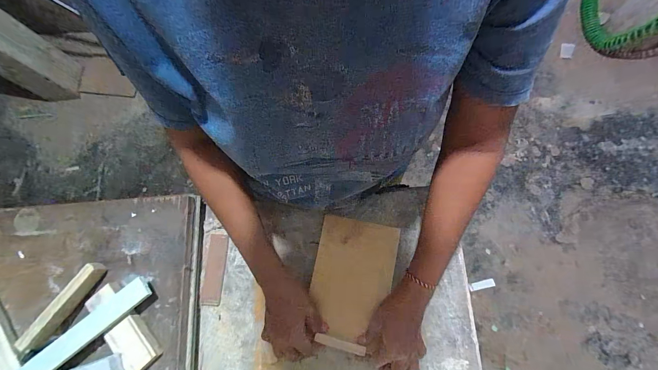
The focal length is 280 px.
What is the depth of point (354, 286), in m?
0.426
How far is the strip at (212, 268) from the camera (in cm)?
47.5
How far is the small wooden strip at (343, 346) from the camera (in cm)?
40.5
